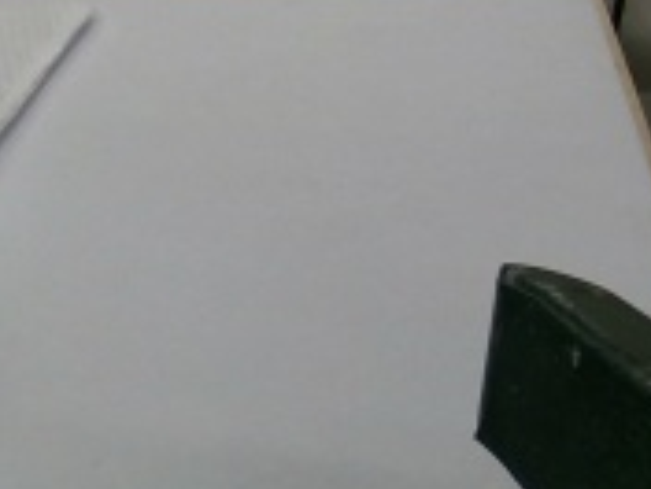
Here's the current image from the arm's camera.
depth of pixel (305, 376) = 0.22 metres
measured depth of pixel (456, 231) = 0.28 metres
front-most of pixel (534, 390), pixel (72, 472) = pixel (534, 390)
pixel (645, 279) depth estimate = 0.26 metres
